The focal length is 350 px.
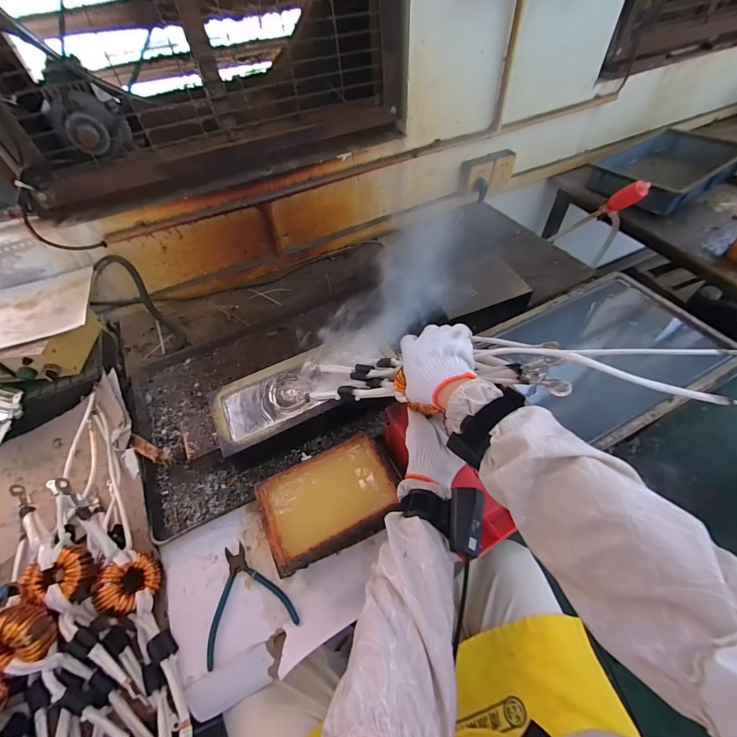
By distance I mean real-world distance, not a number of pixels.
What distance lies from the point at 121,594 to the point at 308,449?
0.324 m

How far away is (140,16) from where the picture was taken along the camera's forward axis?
2.300 ft

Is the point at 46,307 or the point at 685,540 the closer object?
the point at 685,540

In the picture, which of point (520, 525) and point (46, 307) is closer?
point (520, 525)

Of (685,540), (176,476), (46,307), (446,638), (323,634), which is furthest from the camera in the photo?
(46,307)

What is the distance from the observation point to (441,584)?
13.08 inches

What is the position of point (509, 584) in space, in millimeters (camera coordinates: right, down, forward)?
(221, 339, 543)

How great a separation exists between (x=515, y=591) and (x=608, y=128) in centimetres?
158.7

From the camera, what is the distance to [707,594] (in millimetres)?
191

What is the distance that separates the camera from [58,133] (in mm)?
709

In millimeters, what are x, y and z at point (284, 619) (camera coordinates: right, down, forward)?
(-118, 353, 486)

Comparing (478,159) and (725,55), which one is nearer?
(478,159)

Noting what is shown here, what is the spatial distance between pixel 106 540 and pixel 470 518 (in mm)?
520

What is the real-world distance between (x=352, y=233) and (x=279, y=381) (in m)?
0.599

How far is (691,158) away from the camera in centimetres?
124.0

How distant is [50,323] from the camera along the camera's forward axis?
2.241 ft

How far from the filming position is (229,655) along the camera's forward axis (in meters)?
0.469

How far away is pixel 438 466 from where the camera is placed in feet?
1.484

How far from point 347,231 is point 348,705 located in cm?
102.1

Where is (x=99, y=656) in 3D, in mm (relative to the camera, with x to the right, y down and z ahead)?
(-346, 370, 444)

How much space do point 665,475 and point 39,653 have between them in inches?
73.84

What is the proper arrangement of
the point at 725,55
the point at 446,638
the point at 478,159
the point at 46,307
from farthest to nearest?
the point at 725,55 > the point at 478,159 > the point at 46,307 > the point at 446,638

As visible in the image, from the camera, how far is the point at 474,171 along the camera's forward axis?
104.9 centimetres
